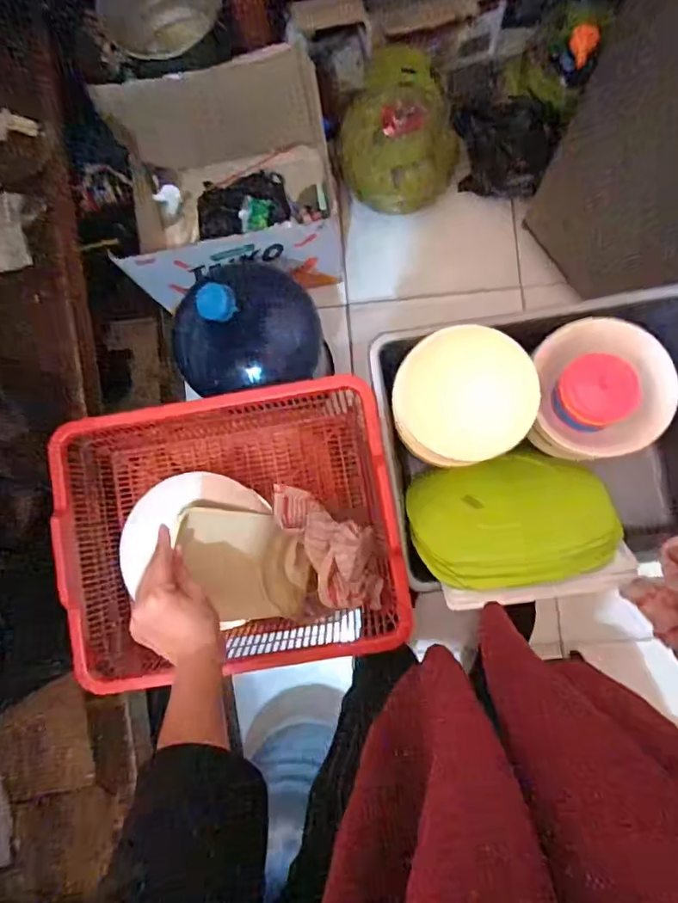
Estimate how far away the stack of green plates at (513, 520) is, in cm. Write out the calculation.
Edges: (411, 545), (611, 498)
Actual span: about 23.5 cm
Span in pixels = sqrt((611 - 411)^2 + (545 - 498)^2) = 205 px
Focal length: about 550 px
Depth = focal length * actual span / span in pixels = 550 * 23.5 / 205 = 63.0 cm
